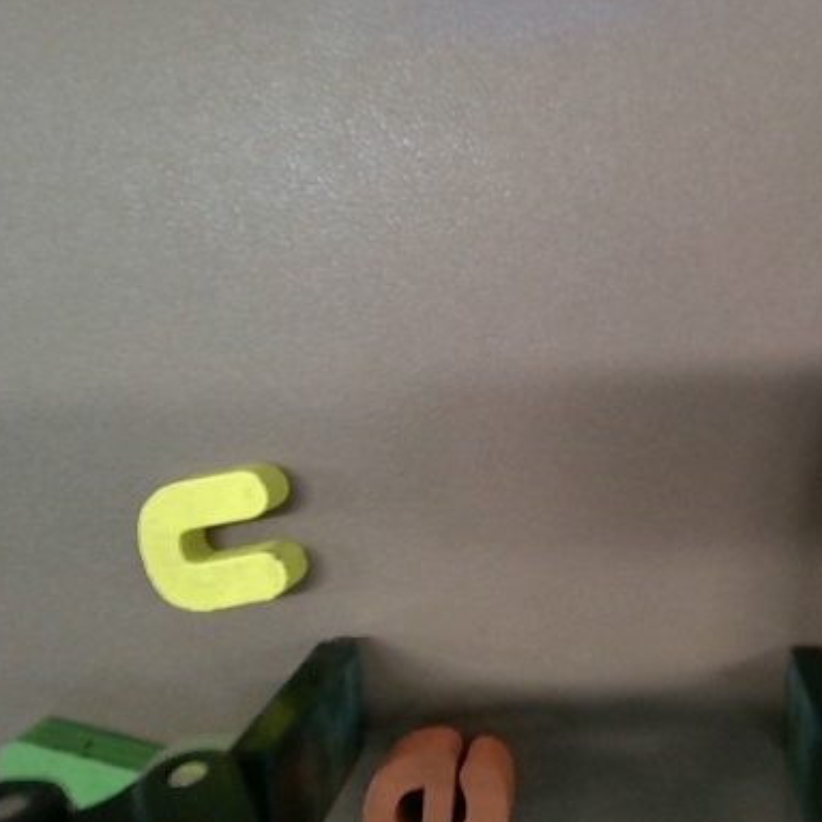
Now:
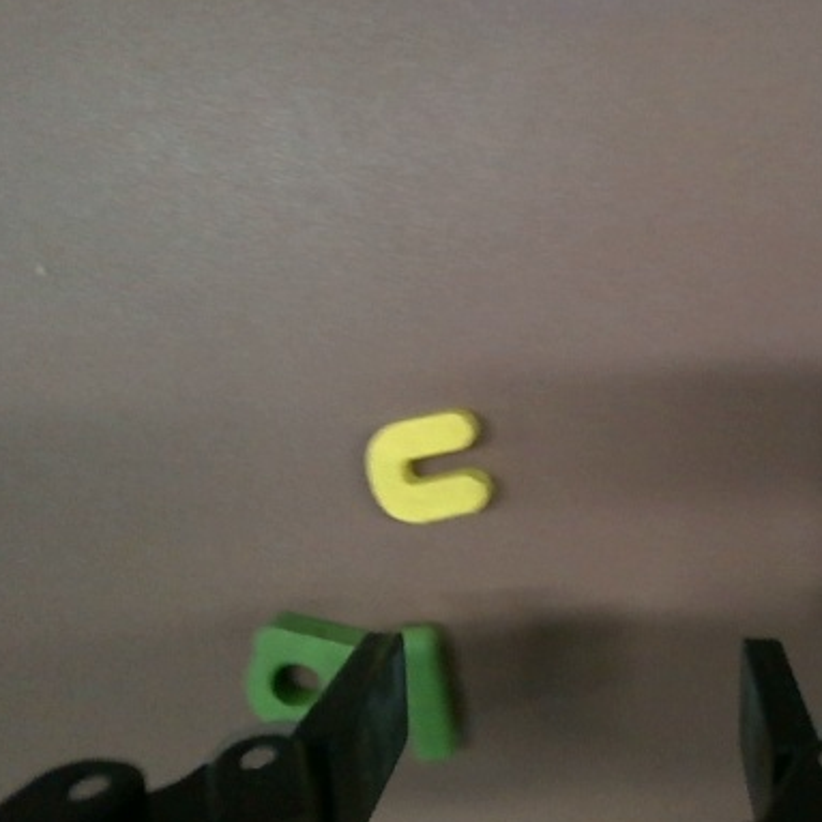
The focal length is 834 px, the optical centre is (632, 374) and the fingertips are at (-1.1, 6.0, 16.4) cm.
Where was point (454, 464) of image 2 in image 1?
[254, 534]
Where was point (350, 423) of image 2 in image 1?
[129, 483]
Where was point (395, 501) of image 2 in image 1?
[176, 585]
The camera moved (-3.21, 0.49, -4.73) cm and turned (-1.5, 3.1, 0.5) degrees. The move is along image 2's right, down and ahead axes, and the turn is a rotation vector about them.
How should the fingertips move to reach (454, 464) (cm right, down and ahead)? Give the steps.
Same point in image 1: (254, 534)
Lens distortion: small
Without the rotation = (254, 534) rotated by (1.5, -3.1, -0.5) degrees = (202, 519)
Parallax in x = 202 − 454 = -252 px
Pixels from centre = 202 − 632 = -430 px
Depth = (focal length × move right − pixels from centre × move ahead) ÷ parallax = (834 × (-3.21) − (-430) × (-4.73)) ÷ (-252) = (-2677.14 − 2033.9) ÷ (-252) = -4711.04 ÷ (-252) = 18.7 cm
Right of the camera = (x − centre x) × depth ÷ focal length = (454 − 632) × 18.7 ÷ 834 = -4.0 cm
Down from the camera = (y − centre y) × depth ÷ focal length = (464 − 374) × 18.7 ÷ 834 = 2.0 cm
From the fingertips = (right, down, depth) − fingertips = (-4.0, 2.0, 18.7) − (-1.1, 6.0, 16.4) = (-2.9, -4.0, 2.3) cm
Would closing now pinch that exact spot? no
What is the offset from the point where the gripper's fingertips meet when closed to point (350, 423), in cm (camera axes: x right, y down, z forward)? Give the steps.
Same point in image 1: (129, 483)
Lens distortion: small
Without the rotation = (129, 483) rotated by (1.5, -3.1, -0.5) degrees = (68, 469)
Parallax in x = 68 − 350 = -282 px
Pixels from centre = 68 − 632 = -564 px
Depth = (focal length × move right − pixels from centre × move ahead) ÷ parallax = (834 × (-3.21) − (-564) × (-4.73)) ÷ (-282) = (-2677.14 − 2667.72) ÷ (-282) = -5344.86 ÷ (-282) = 19.0 cm
Right of the camera = (x − centre x) × depth ÷ focal length = (350 − 632) × 19.0 ÷ 834 = -6.4 cm
Down from the camera = (y − centre y) × depth ÷ focal length = (423 − 374) × 19.0 ÷ 834 = 1.1 cm
From the fingertips = (right, down, depth) − fingertips = (-6.4, 1.1, 19.0) − (-1.1, 6.0, 16.4) = (-5.3, -4.9, 2.6) cm
Would closing now pinch that exact spot? no
